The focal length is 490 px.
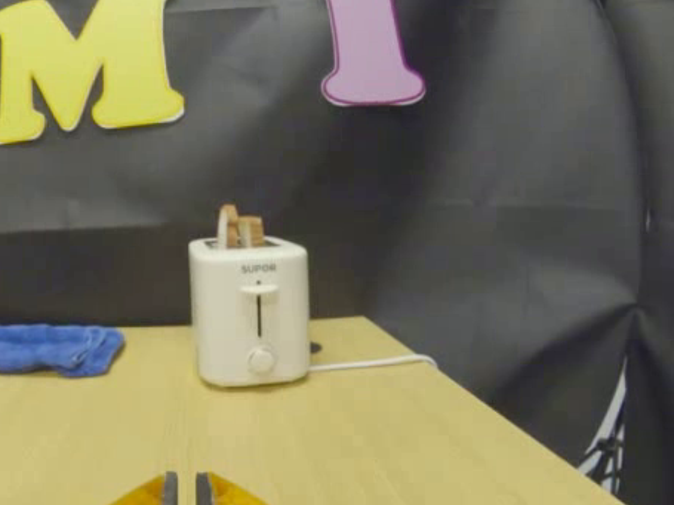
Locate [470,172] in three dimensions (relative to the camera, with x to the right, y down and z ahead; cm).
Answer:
(21.7, -14.0, 72.3)

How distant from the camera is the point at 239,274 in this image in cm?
48.3

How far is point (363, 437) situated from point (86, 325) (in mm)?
548

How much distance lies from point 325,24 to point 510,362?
667 millimetres

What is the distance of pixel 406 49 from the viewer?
676mm

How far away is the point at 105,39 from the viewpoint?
65.7 cm

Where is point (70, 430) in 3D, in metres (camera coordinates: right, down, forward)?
(-0.234, 0.189, 0.355)

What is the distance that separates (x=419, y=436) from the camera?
391 millimetres

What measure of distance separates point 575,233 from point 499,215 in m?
0.14

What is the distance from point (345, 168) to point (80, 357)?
487 millimetres

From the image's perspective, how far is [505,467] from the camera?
12.92 inches

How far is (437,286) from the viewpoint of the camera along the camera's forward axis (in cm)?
75.9

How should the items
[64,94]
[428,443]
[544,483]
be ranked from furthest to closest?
[64,94] → [428,443] → [544,483]

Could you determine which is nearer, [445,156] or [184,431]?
[184,431]

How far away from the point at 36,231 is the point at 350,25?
2.078ft

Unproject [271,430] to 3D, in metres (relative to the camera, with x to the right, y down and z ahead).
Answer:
(-0.051, 0.182, 0.400)

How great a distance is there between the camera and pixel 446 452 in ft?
1.18

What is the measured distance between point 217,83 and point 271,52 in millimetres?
103

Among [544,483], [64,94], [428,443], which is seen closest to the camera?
[544,483]

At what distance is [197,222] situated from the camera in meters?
0.70

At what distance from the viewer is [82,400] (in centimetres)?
42.6

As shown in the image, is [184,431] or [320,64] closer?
[184,431]

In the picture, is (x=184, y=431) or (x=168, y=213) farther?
(x=168, y=213)
